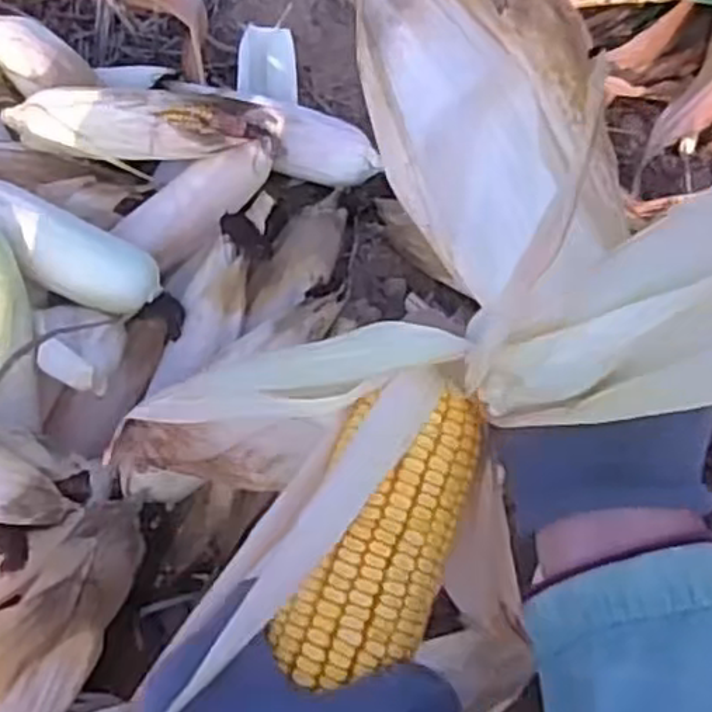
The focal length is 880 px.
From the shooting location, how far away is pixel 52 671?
624 millimetres

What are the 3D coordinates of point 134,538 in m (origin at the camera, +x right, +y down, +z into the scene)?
(-0.168, 0.132, 0.659)

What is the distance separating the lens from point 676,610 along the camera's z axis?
29.5cm

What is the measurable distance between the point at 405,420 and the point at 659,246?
116 mm

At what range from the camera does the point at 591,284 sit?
0.295 metres

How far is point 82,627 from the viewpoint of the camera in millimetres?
622

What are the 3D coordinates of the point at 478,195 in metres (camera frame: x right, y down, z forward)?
(0.041, -0.057, 0.303)

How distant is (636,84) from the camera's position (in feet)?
3.381

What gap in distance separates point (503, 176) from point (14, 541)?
1.510ft

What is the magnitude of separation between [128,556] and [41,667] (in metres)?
0.092

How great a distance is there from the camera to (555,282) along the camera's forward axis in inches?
11.80

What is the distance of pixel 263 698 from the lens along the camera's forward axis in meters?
0.321

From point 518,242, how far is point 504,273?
0.46 inches

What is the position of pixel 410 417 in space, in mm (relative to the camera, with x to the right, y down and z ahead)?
(19, 22, 347)

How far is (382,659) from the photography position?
33.2cm

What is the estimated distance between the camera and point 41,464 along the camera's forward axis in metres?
0.579

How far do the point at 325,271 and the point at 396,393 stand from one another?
49.8 cm
